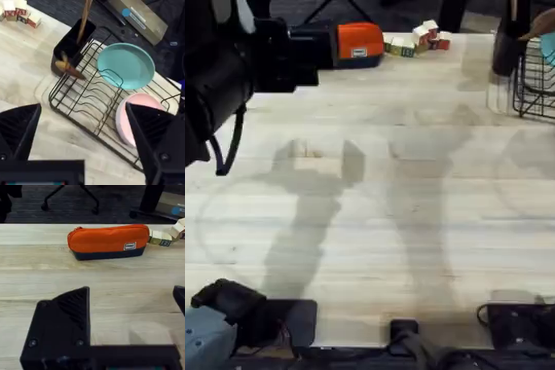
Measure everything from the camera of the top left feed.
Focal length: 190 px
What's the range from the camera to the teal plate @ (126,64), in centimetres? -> Roughly 59 cm from the viewpoint.
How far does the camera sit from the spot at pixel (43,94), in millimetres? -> Depth: 549 mm.
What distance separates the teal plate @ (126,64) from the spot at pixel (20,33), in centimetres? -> Looks like 34 cm.
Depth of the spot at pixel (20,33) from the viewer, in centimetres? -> The camera is 56 cm from the spot at pixel (20,33).
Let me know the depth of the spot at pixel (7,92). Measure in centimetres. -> It's about 51 cm away.
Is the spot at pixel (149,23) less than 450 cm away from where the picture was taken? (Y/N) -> Y
